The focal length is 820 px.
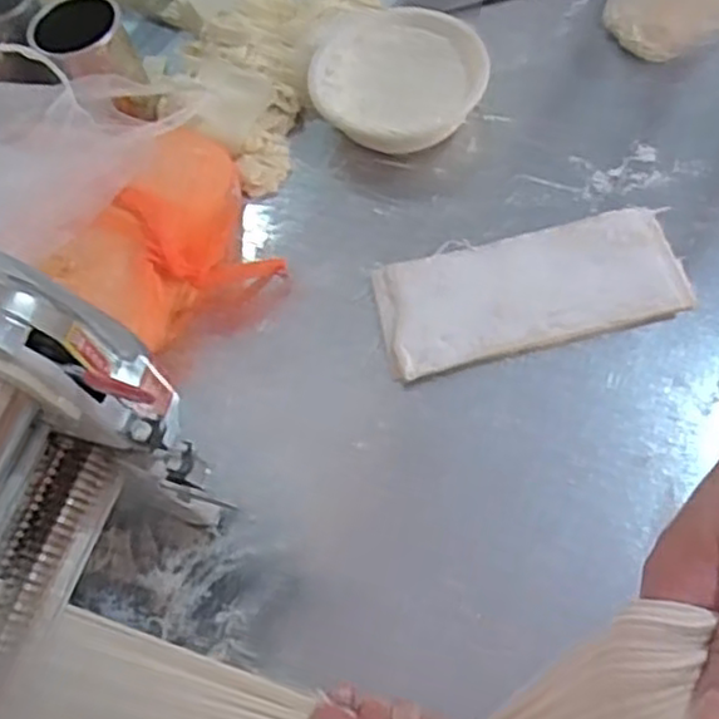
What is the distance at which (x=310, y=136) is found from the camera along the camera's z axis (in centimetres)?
94.5

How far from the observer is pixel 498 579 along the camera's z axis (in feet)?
2.279

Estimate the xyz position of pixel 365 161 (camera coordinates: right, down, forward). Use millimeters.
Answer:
(8, -227, 920)

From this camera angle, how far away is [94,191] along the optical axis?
0.783 metres

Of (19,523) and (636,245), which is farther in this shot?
(636,245)

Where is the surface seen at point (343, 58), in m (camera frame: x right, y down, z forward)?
(-0.019, -0.350, 0.929)

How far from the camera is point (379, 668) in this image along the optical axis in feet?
2.235

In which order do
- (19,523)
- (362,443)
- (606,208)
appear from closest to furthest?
(19,523)
(362,443)
(606,208)

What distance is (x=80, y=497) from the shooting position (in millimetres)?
559

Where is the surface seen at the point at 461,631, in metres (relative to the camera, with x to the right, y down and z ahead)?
(0.083, 0.217, 0.682)

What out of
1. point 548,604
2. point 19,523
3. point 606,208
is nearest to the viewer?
point 19,523

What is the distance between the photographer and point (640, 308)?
30.48 inches

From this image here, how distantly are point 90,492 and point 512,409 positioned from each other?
1.215 ft

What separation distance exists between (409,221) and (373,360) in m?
0.174

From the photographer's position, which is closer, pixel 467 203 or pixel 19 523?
pixel 19 523

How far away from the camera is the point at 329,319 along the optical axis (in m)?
0.822

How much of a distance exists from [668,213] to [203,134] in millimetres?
502

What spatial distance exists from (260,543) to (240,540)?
0.018 m

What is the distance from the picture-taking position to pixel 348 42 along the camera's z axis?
36.66 inches

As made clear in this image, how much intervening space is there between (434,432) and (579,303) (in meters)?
0.186

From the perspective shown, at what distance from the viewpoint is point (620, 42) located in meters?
0.944

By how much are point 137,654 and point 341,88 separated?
61.8 centimetres
